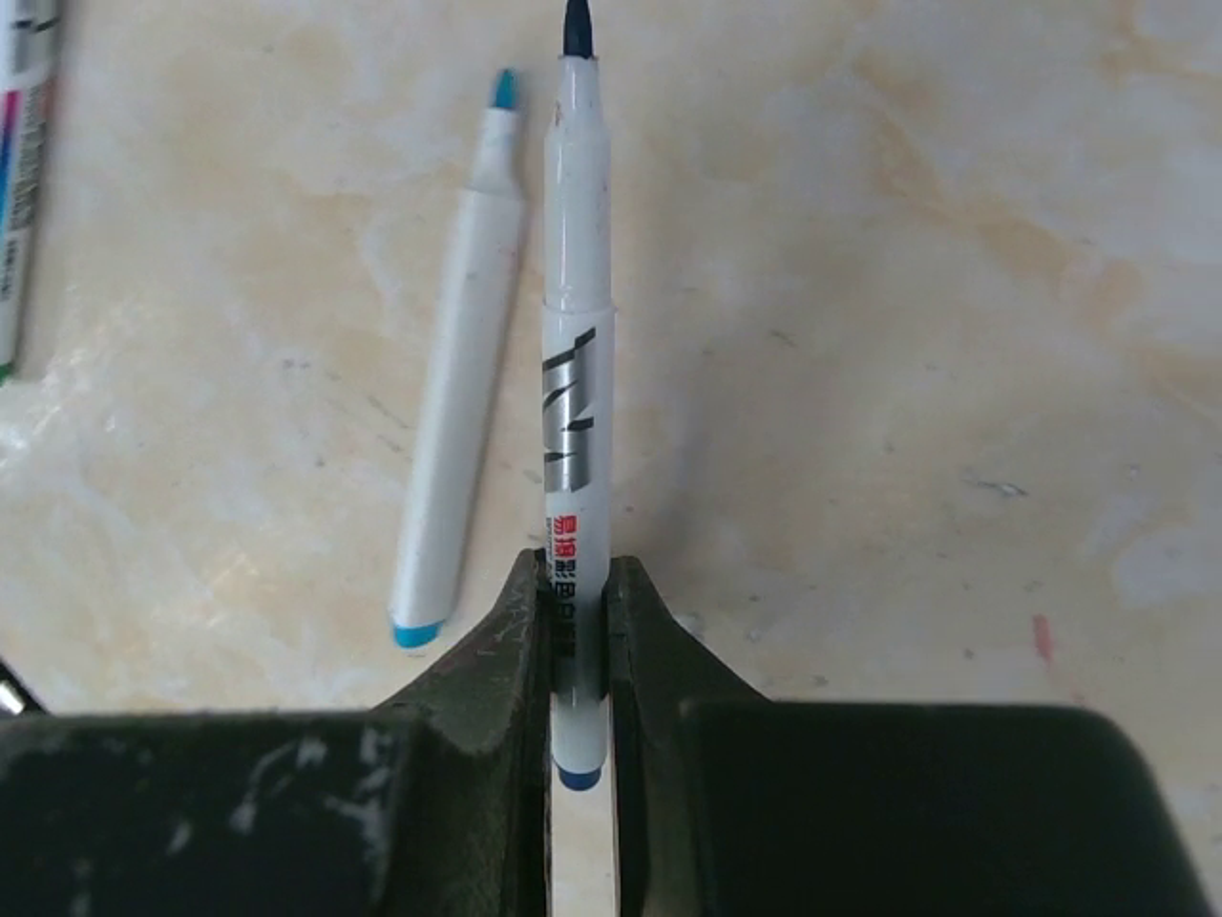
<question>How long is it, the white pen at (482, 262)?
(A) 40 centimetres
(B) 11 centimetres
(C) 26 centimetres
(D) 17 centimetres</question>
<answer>(B)</answer>
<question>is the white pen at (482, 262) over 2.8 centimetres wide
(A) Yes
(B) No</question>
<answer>(B)</answer>
